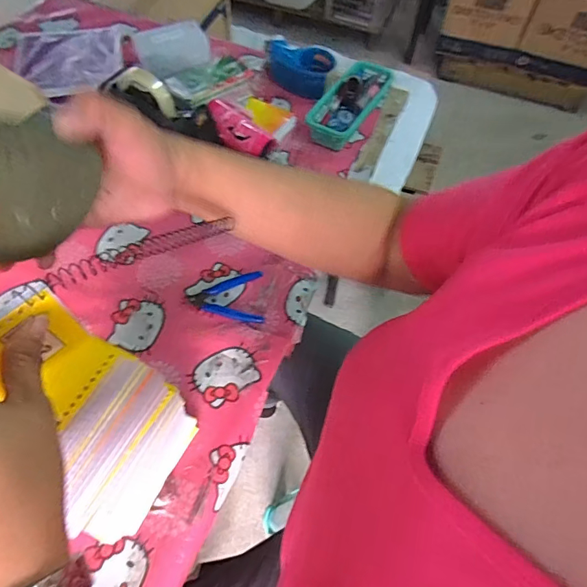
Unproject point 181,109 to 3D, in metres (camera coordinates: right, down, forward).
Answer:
(-0.192, -0.314, 0.731)

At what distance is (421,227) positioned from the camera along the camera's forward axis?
345mm

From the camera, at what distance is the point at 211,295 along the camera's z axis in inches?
24.84

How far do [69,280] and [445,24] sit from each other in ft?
6.37

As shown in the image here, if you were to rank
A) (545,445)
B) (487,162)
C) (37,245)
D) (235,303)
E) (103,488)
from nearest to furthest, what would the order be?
(545,445), (37,245), (103,488), (235,303), (487,162)

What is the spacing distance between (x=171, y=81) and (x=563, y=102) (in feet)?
6.03

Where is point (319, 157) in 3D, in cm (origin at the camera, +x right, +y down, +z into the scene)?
(4.8, -24.9, 78.6)

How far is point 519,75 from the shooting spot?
1892 millimetres

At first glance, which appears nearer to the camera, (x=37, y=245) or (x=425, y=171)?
(x=37, y=245)

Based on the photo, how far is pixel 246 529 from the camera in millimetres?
1106

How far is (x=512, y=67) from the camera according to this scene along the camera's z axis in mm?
1890

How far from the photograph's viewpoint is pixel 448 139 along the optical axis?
1.79m

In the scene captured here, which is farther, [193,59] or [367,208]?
[193,59]

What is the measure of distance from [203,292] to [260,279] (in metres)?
0.09

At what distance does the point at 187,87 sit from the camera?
0.80m

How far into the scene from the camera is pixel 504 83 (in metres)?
1.89

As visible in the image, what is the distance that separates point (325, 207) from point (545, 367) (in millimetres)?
227

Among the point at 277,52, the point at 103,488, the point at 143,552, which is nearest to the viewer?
the point at 103,488

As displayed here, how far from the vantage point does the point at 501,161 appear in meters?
1.86

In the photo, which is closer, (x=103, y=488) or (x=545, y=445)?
(x=545, y=445)

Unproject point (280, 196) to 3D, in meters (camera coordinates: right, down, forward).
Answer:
(-0.011, -0.082, 0.365)

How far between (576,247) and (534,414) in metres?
0.09

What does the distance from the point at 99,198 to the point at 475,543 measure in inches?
12.32
